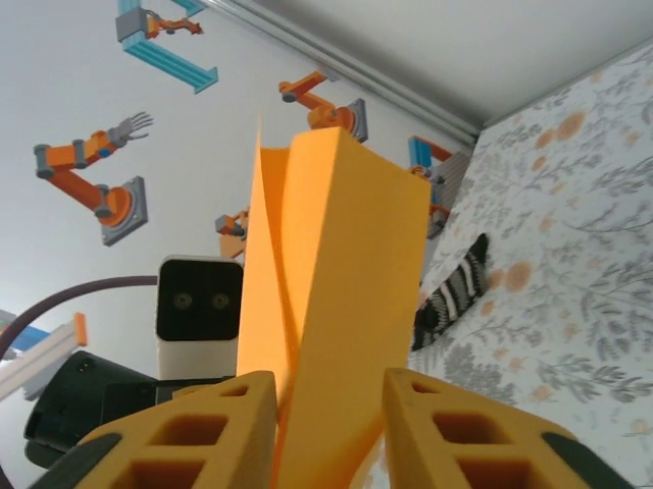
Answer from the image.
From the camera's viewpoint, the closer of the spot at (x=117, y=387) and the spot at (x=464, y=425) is the spot at (x=464, y=425).
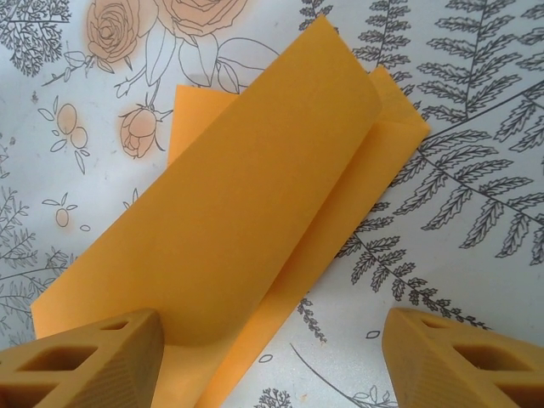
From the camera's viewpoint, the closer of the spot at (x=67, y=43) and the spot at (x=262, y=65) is the spot at (x=262, y=65).
